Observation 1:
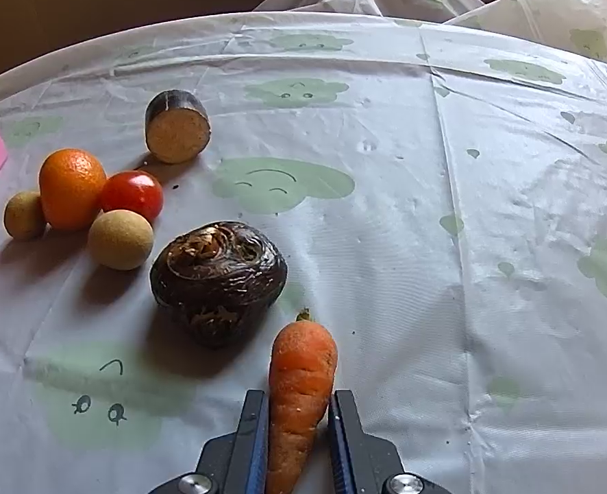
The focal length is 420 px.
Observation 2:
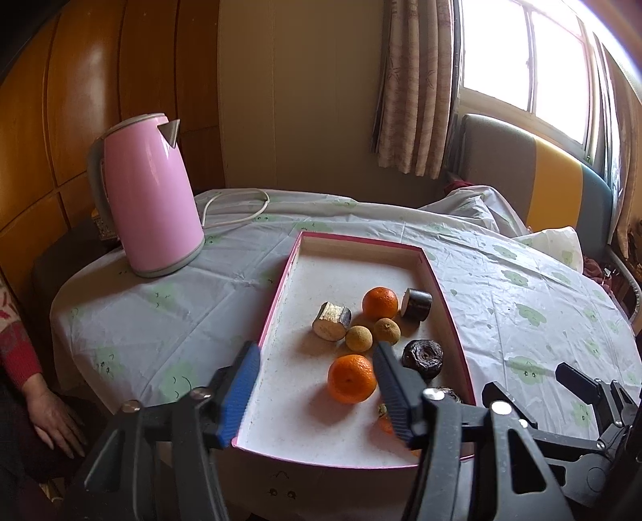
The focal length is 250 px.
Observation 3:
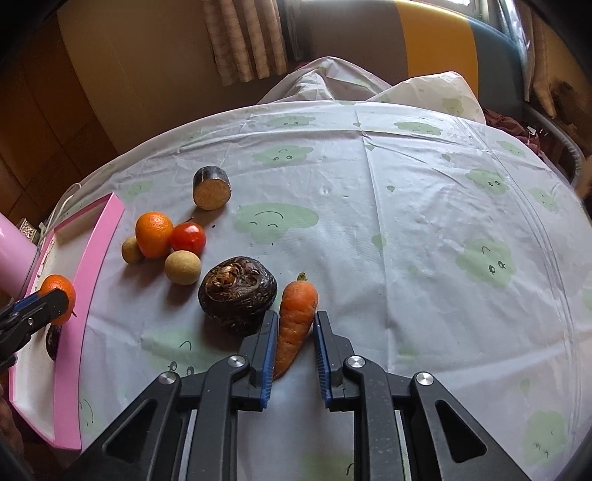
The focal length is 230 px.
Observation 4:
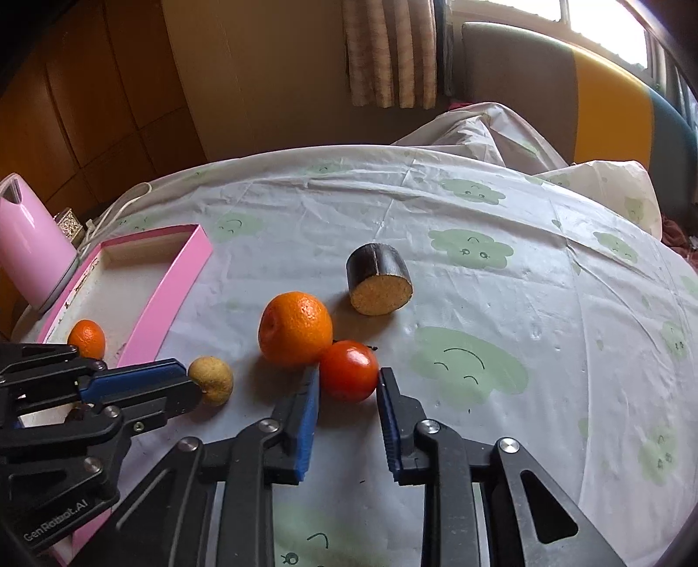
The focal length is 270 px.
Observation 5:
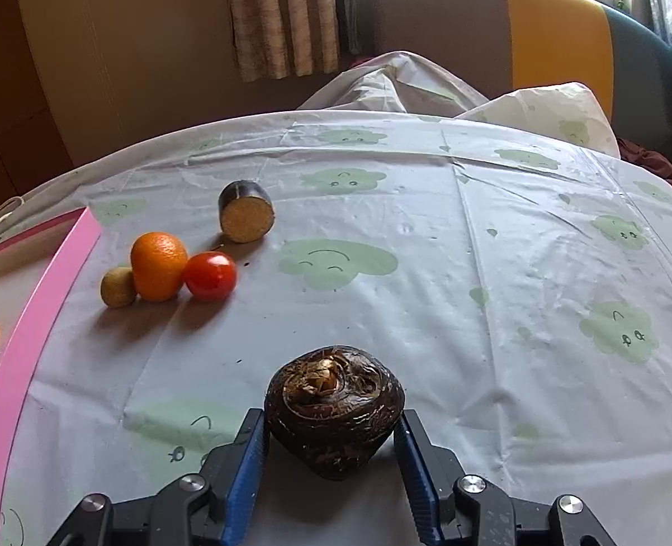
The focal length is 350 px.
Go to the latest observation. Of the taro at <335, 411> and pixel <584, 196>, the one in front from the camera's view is the taro at <335, 411>.
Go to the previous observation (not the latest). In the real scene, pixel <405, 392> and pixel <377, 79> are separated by 37.0 inches, point to point.
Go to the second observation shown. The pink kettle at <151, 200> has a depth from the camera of 10.7 inches.
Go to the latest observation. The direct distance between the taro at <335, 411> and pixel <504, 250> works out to 6.1 inches.
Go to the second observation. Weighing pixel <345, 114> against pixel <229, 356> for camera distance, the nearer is pixel <229, 356>.
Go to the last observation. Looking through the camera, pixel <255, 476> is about 3.5 inches away.
